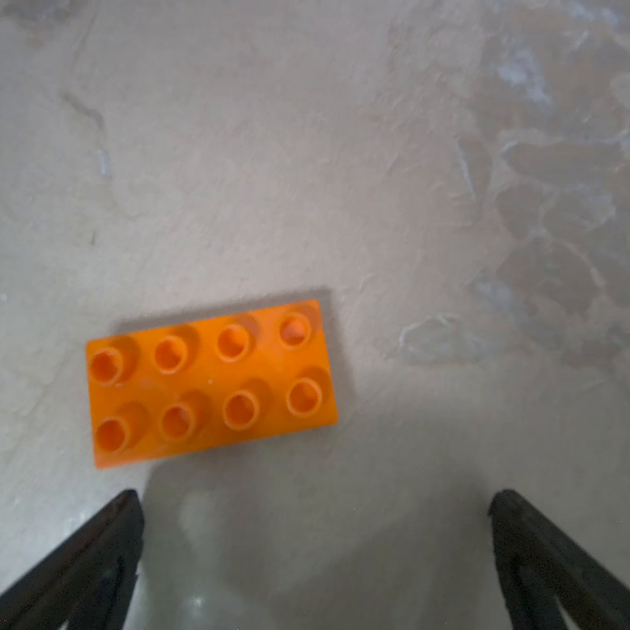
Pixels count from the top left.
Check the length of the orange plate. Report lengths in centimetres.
6.2
